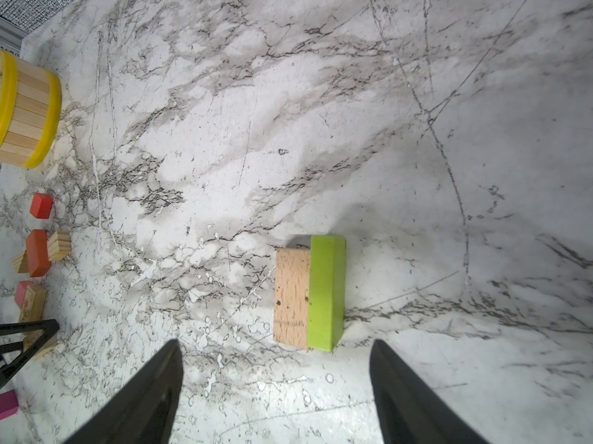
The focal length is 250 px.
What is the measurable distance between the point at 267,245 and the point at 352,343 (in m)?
0.086

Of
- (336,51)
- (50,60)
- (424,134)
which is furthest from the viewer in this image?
(50,60)

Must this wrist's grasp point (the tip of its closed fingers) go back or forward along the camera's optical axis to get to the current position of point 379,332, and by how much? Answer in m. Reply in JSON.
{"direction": "forward", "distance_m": 0.063}

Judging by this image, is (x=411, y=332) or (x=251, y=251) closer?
(x=411, y=332)

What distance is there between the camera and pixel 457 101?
5.96 inches

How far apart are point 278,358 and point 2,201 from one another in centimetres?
62.7

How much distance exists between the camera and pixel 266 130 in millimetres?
204

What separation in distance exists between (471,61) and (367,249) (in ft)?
0.392

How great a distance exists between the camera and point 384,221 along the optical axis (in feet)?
0.533

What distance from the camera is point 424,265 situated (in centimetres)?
15.2

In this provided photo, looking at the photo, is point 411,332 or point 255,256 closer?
point 411,332

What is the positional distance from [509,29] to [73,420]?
0.517 metres

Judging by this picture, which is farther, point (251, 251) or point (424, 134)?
point (251, 251)

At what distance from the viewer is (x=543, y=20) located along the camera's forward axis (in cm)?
13.9

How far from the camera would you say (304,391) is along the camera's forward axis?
6.89 inches

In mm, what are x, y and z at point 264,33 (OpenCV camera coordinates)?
(-29, -156, 213)

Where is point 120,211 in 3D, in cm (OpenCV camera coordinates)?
(-20.8, -1.1, 27.8)

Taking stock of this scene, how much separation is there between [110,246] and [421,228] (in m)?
0.322

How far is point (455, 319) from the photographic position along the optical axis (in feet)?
0.474

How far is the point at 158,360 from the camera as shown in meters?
0.079

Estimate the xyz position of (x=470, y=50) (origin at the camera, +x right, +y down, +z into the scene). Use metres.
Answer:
(0.101, -0.094, 0.150)

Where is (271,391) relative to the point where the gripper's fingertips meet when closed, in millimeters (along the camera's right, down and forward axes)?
(-11, 68, 89)

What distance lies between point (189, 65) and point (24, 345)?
0.410 m

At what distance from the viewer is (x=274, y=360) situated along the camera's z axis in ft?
0.609

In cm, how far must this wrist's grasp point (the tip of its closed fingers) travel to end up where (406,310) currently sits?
9.3

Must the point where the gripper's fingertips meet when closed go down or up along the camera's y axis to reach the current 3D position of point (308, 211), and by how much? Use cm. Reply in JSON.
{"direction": "up", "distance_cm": 5.5}

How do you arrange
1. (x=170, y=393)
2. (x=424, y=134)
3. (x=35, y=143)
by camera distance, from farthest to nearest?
(x=35, y=143)
(x=424, y=134)
(x=170, y=393)
